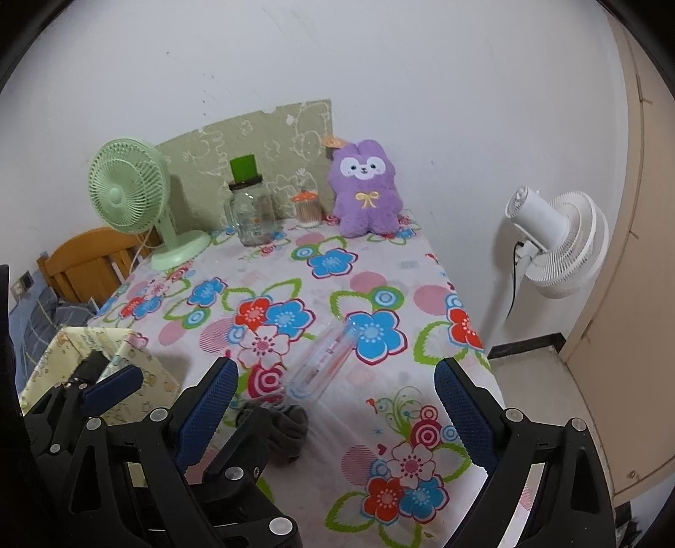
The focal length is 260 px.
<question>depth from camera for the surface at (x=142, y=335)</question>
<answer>33.5 cm.</answer>
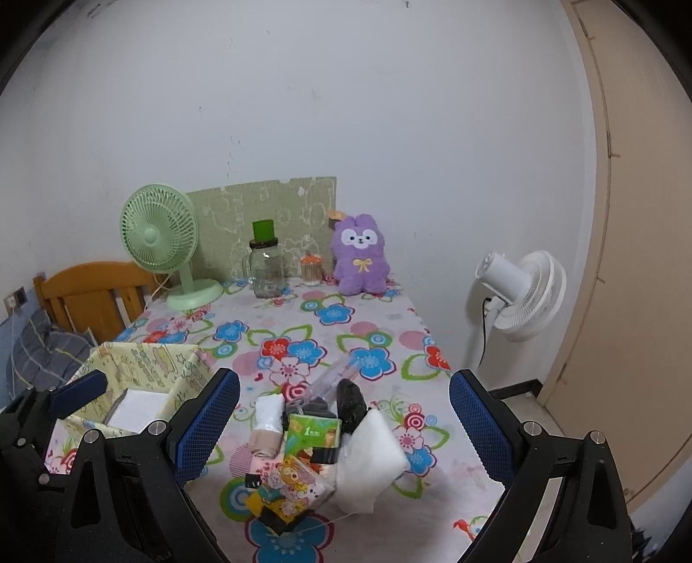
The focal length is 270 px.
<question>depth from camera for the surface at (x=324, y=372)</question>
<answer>38.4 cm.</answer>
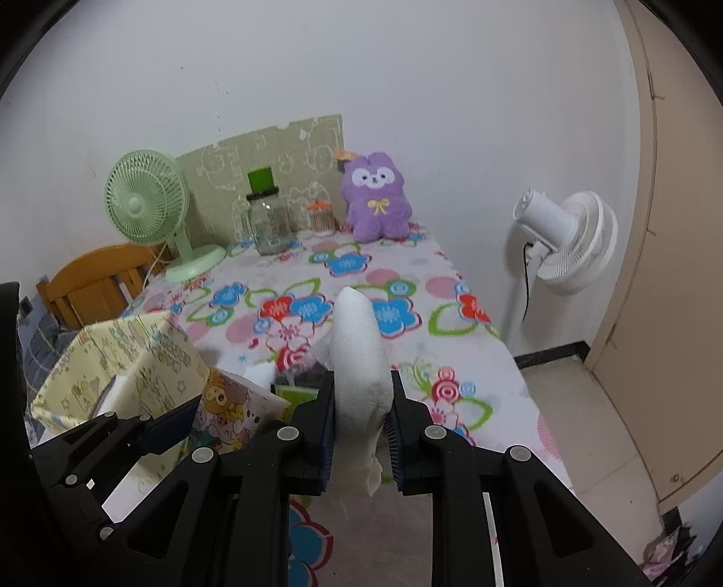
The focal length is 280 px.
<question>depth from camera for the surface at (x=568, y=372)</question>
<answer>102.5 cm.</answer>
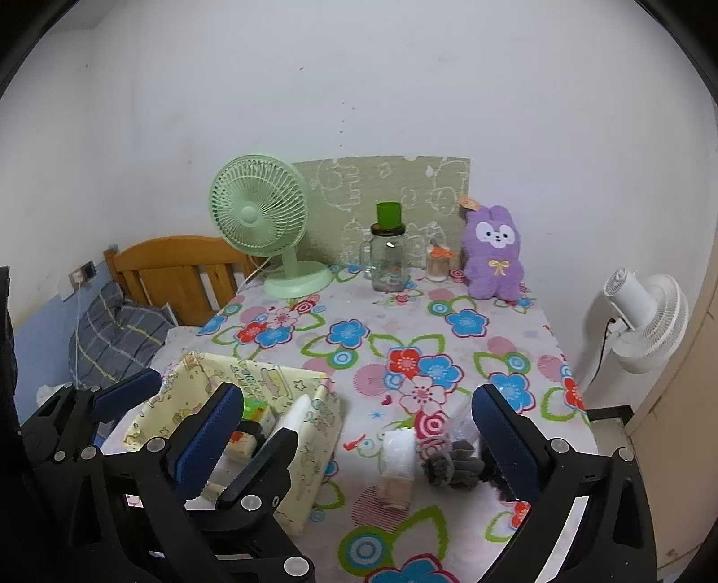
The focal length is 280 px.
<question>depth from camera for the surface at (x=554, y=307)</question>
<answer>66.6 cm.</answer>
